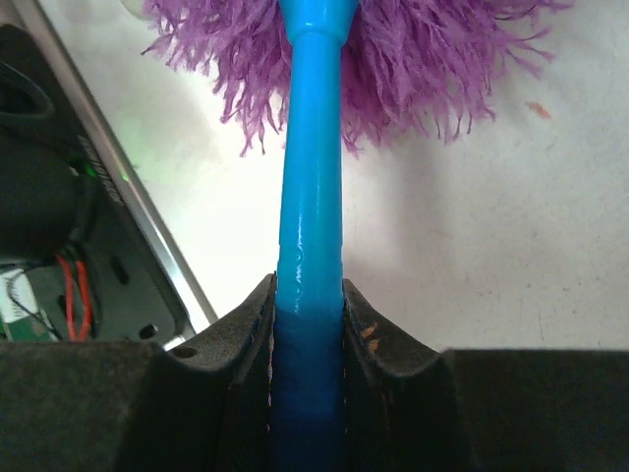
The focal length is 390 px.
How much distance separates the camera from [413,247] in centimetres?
17.5

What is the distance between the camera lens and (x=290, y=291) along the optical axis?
0.11m

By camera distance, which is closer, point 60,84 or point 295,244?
point 295,244

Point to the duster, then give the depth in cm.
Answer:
(311, 147), 11.9 cm

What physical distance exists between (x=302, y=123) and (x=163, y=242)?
0.12 m

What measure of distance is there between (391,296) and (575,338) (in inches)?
3.03

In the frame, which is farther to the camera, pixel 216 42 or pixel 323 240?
pixel 216 42

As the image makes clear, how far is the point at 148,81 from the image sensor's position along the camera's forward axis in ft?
0.67

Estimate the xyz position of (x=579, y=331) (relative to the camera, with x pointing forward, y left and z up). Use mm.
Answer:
(160, -110, -38)

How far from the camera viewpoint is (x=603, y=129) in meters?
0.16

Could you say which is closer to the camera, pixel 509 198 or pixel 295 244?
pixel 295 244

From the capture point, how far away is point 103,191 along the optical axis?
202 mm

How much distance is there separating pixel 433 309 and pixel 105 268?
0.17 m

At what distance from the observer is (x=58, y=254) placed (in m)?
0.20

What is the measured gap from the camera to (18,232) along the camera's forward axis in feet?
0.56

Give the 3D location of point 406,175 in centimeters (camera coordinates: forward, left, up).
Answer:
(17.5, -4.2, 2.9)

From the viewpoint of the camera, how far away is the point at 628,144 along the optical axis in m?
0.15

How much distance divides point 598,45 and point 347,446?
0.18 metres
